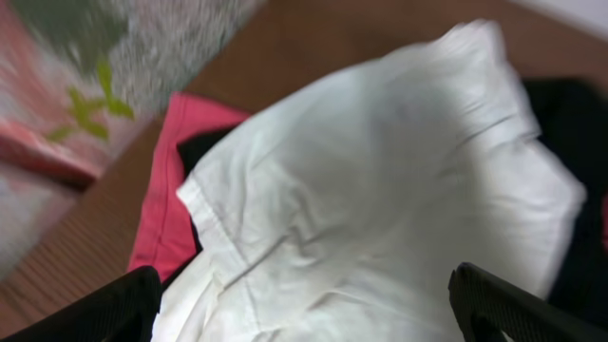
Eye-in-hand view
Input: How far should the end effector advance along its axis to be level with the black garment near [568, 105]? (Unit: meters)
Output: 0.192 m
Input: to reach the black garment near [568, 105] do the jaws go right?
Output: yes
